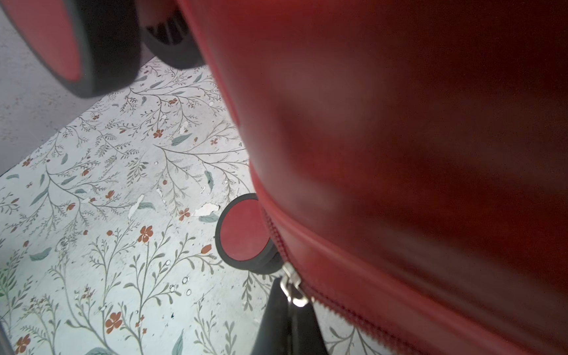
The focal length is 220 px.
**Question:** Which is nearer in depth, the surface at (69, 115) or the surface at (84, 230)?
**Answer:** surface at (84, 230)

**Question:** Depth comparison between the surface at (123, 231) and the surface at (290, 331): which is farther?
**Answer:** surface at (123, 231)

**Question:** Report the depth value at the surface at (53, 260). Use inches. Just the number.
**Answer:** 10.9

